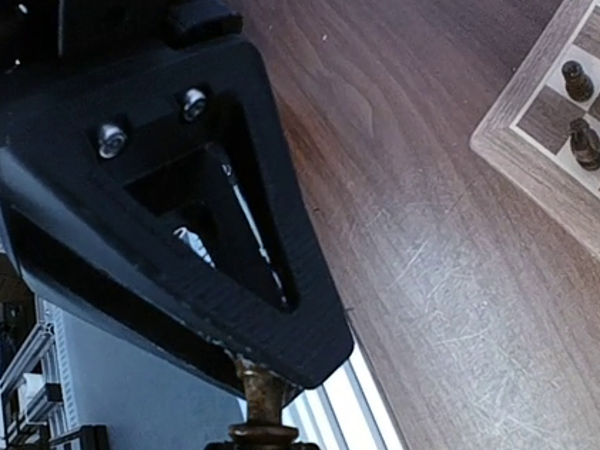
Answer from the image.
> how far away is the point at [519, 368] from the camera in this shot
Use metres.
0.250 metres
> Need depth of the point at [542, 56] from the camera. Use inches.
9.7 inches
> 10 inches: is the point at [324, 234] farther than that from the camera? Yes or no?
Yes
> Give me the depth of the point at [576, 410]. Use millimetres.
222 millimetres
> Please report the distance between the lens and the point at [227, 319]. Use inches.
3.4 inches
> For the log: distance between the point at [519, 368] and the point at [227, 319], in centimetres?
22.4 centimetres
